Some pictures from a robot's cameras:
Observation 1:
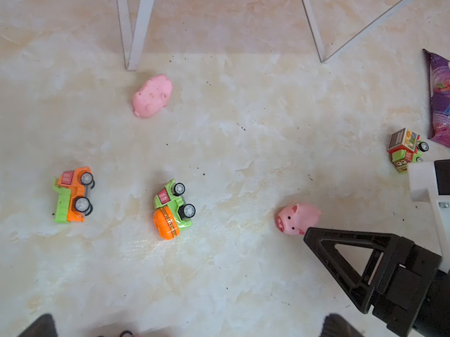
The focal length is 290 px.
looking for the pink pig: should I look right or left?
Right

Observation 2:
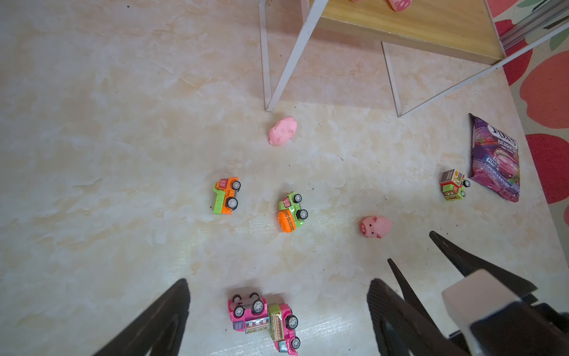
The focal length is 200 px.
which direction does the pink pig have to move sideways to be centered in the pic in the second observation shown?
Left

